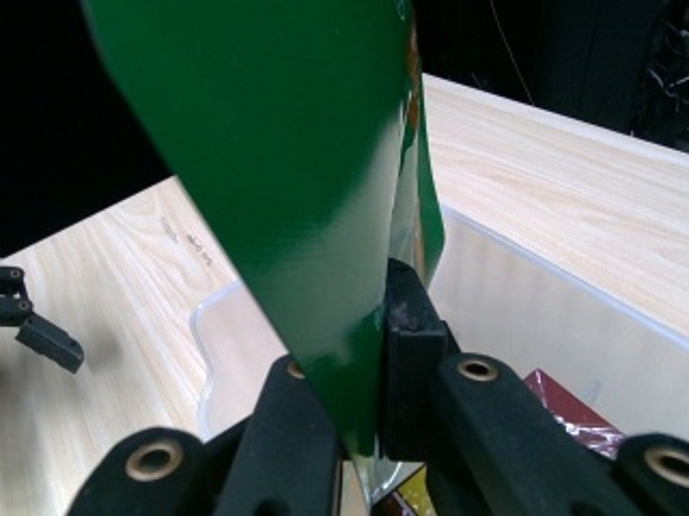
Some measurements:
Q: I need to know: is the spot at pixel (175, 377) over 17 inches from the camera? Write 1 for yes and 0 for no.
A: 0
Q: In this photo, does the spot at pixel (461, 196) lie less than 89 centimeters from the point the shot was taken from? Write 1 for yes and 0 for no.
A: 1
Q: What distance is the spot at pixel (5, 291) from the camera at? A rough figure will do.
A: 26 centimeters.
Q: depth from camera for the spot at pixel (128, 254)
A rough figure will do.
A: 39 centimeters.
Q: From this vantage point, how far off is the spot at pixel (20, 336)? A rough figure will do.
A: 26 centimeters.
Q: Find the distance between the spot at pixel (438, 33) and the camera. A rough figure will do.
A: 135 centimeters.
